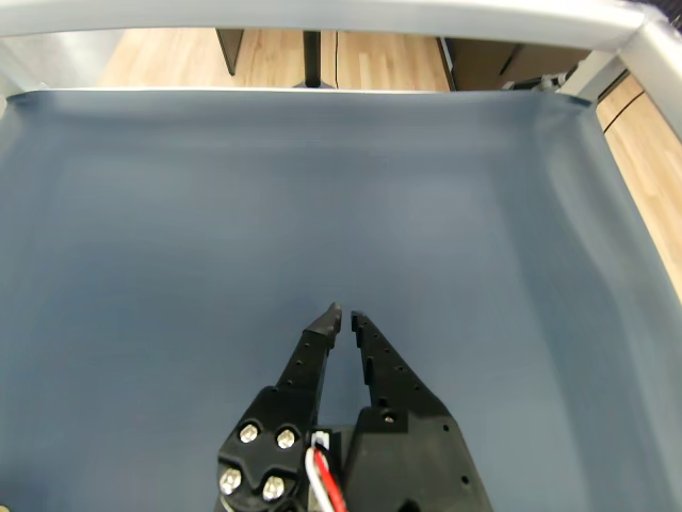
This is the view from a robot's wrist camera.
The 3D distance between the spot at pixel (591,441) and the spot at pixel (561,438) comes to 20 mm.
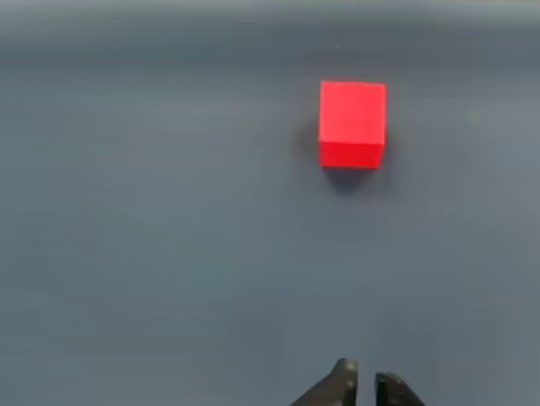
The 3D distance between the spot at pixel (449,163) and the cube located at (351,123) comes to 58 mm.
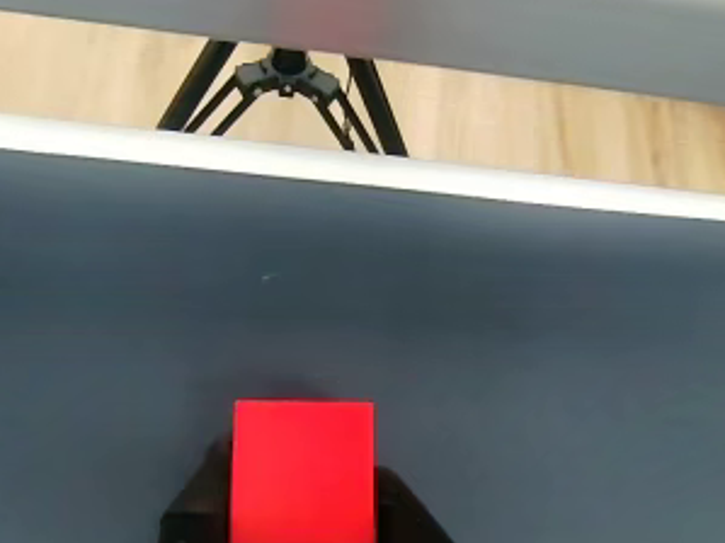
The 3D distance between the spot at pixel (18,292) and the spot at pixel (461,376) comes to 130 mm.
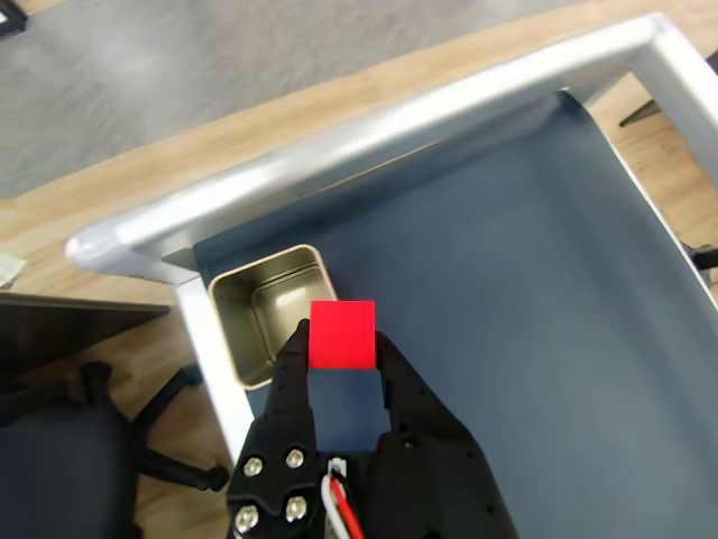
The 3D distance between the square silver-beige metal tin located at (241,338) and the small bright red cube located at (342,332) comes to 108 mm.
